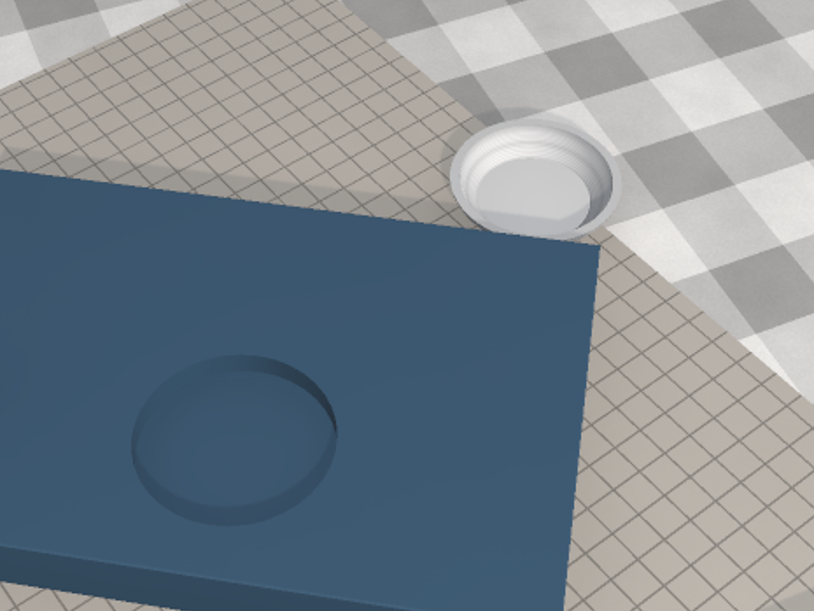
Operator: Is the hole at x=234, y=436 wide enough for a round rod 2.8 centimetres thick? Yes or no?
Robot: yes
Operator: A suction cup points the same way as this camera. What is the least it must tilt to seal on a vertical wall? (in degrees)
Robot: 51°
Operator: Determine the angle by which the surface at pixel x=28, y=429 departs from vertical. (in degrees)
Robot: 90°
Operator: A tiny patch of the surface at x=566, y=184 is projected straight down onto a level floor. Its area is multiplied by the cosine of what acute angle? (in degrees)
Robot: 0°
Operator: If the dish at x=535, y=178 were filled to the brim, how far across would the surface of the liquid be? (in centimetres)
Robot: 4.6 centimetres
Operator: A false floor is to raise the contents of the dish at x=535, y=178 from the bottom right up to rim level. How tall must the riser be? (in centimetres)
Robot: 0.8 centimetres
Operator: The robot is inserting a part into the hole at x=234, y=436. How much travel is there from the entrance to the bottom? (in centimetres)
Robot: 0.7 centimetres
